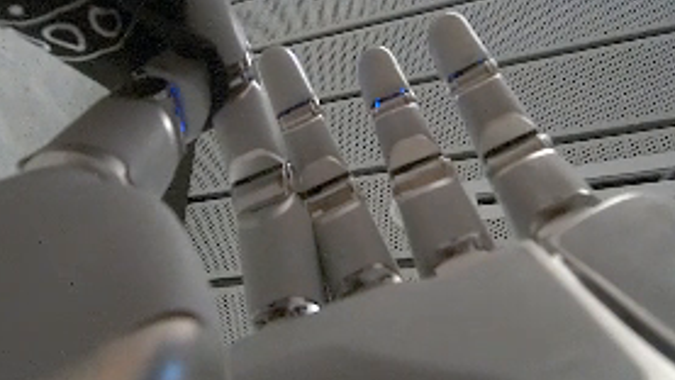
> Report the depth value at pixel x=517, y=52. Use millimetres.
1225 millimetres.
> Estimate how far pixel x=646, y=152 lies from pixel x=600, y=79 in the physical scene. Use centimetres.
17.3 centimetres.
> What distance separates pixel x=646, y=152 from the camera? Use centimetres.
106.4 centimetres.
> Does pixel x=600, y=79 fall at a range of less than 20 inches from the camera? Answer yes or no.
No.
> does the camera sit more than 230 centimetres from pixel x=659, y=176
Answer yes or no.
No.
